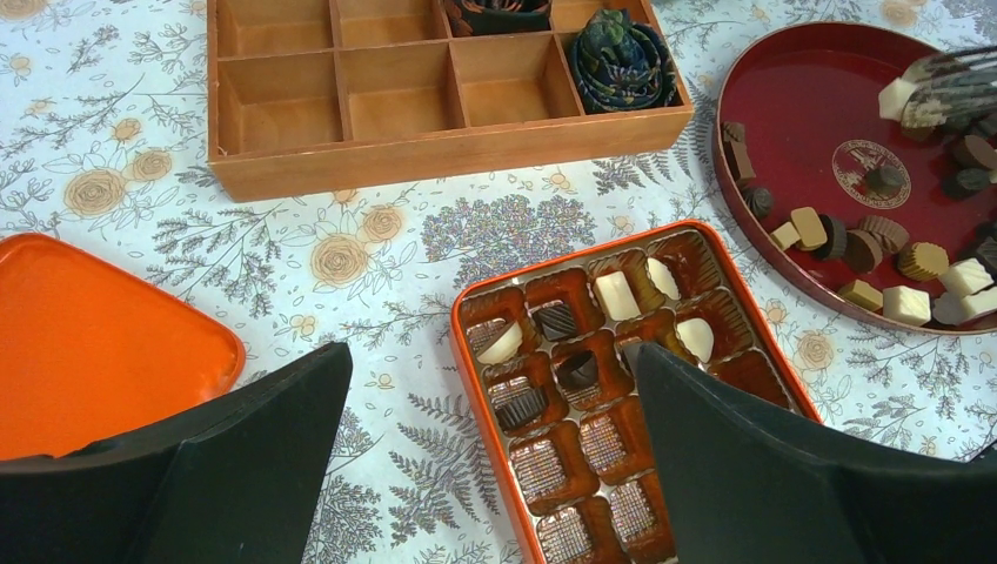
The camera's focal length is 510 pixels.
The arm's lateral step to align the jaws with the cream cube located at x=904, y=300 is 11.9in right.
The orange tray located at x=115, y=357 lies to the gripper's left.
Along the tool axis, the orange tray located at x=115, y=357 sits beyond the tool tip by 3.4in.
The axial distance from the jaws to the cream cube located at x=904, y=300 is 5.9in.
